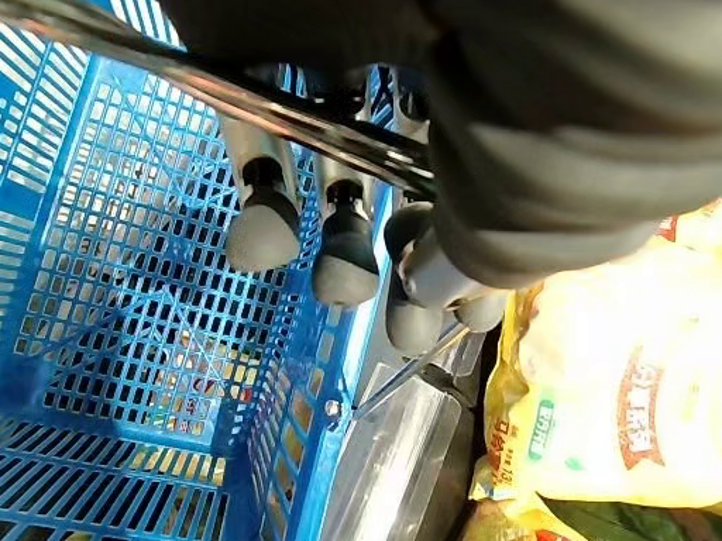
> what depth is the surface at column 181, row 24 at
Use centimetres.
~7.7 centimetres.
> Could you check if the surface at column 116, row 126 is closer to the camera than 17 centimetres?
No.
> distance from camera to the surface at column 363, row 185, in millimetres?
~139 millimetres.
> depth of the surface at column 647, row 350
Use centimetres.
~41.2 centimetres.
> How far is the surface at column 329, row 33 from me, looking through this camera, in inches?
~2.8 inches.
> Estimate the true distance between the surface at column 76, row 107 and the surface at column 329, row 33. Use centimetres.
~43.0 centimetres.
